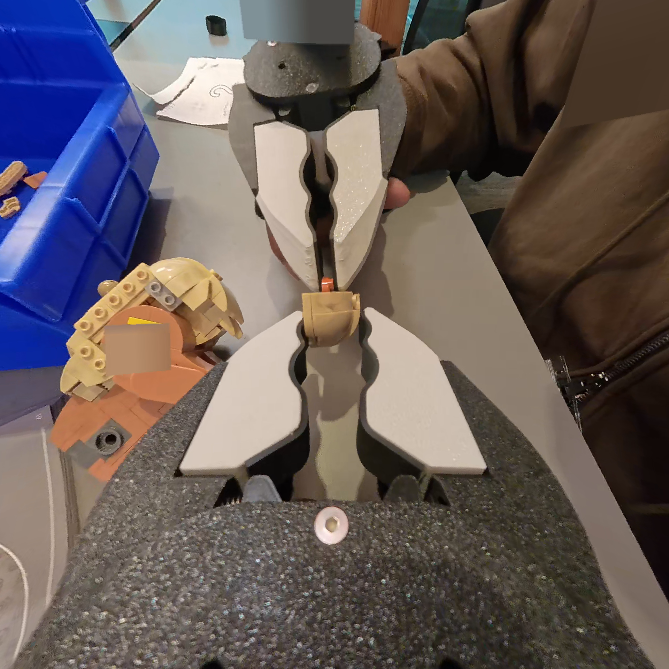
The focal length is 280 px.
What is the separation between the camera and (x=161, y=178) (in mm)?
280

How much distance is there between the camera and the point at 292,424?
72 mm

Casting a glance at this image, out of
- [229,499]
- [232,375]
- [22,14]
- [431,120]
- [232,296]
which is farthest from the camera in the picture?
[431,120]

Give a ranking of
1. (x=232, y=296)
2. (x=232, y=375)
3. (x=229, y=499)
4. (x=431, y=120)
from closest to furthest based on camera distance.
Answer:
1. (x=229, y=499)
2. (x=232, y=375)
3. (x=232, y=296)
4. (x=431, y=120)

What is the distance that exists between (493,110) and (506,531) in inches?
14.71

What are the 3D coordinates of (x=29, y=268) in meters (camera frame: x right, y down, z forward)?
(-0.128, -0.028, 0.117)

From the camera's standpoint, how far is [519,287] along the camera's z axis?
26.8 centimetres

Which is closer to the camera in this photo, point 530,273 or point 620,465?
point 620,465

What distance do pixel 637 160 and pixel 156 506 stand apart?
29.8cm

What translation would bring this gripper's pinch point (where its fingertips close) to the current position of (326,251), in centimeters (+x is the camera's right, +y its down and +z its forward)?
(-0.6, -5.9, 8.7)

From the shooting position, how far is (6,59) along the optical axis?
0.189 meters

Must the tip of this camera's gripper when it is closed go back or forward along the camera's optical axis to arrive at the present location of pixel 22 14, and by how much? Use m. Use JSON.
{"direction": "forward", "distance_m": 0.032}

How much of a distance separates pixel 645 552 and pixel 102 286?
1.166 ft

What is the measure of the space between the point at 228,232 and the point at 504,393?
25.1 centimetres

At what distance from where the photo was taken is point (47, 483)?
0.140m

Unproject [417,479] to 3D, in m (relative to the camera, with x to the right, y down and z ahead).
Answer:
(0.019, 0.033, 0.063)

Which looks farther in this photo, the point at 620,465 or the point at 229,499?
the point at 620,465

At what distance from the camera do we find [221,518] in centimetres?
5.1

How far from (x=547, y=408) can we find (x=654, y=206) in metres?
0.136

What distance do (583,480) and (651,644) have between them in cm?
6.7

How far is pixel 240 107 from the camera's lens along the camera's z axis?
149 millimetres

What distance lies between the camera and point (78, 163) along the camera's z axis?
0.509 feet

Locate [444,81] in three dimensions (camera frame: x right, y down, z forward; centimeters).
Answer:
(10.3, -23.8, 26.4)

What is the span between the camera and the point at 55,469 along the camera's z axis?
0.469ft

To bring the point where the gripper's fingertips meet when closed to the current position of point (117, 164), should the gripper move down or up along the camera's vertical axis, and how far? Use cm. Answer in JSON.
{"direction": "up", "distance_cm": 10.4}

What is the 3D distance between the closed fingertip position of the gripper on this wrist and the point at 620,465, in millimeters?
229

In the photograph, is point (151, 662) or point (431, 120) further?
point (431, 120)
